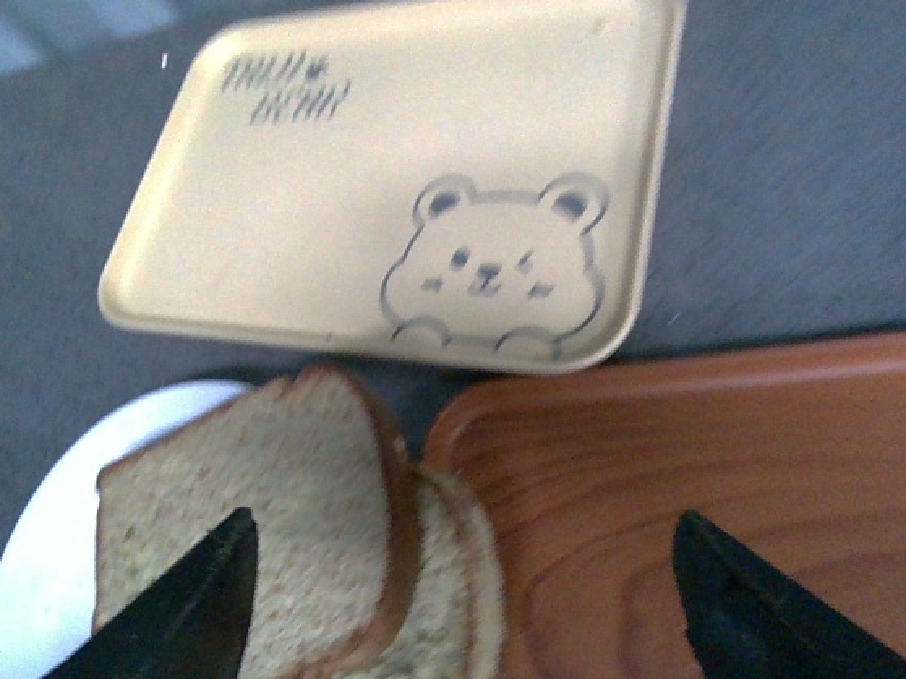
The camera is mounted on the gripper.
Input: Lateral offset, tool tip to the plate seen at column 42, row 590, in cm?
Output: left by 18.5
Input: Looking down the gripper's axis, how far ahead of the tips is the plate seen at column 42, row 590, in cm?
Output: 14.1
